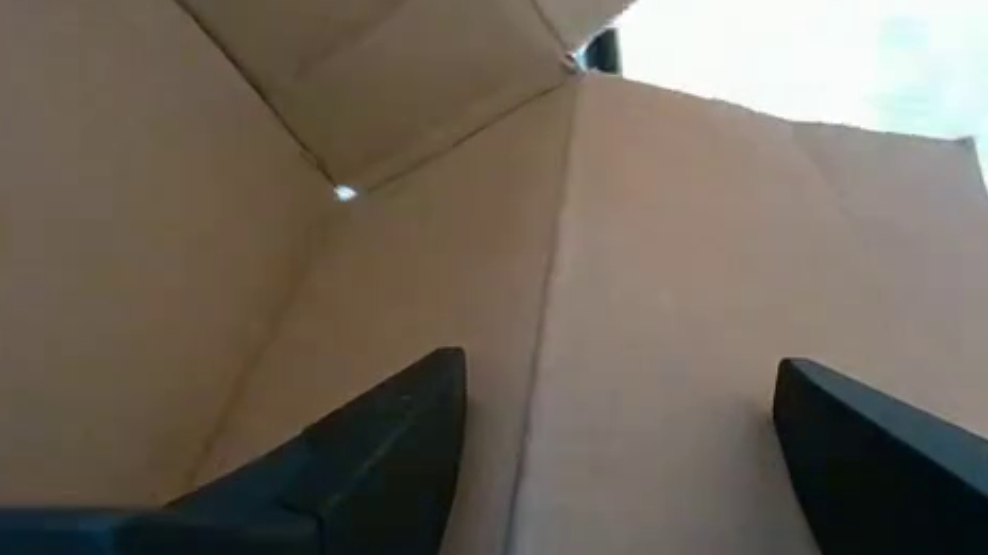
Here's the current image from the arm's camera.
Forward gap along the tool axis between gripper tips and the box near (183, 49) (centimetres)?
7.9
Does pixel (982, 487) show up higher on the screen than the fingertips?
no
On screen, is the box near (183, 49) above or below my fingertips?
above
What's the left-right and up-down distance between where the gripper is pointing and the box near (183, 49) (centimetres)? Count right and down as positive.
(-10.3, -4.8)
